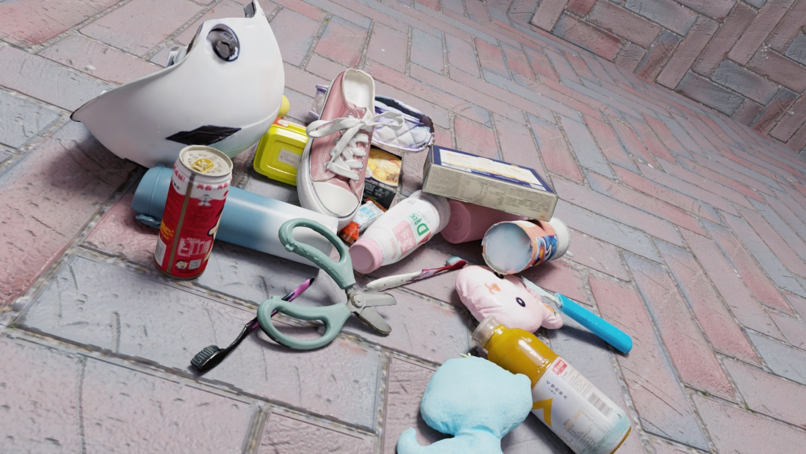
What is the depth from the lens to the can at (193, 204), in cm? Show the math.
Edges: (208, 146), (178, 279)
True size across the line of sight: about 13.5 cm
Apparent size = sqrt((208 - 178)^2 + (279 - 146)^2) = 136 px
Focal length: about 580 px
Distance from the camera = focal length * true size / apparent size = 580 * 13.5 / 136 = 57.6 cm
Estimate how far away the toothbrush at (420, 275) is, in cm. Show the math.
Edges: (364, 289), (464, 260)
True size across the line of sight: about 13.6 cm
Apparent size = sqrt((464 - 364)^2 + (289 - 260)^2) = 104 px
Distance from the camera = focal length * true size / apparent size = 580 * 13.6 / 104 = 75.8 cm
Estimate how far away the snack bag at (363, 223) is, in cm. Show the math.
Edges: (378, 202), (341, 239)
True size across the line of sight: about 7.0 cm
Apparent size = sqrt((378 - 341)^2 + (239 - 202)^2) = 52 px
Distance from the camera = focal length * true size / apparent size = 580 * 7.0 / 52 = 78.1 cm
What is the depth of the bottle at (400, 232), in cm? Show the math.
Edges: (353, 267), (446, 198)
True size across the line of sight: about 15.3 cm
Apparent size = sqrt((446 - 353)^2 + (267 - 198)^2) = 116 px
Distance from the camera = focal length * true size / apparent size = 580 * 15.3 / 116 = 76.5 cm
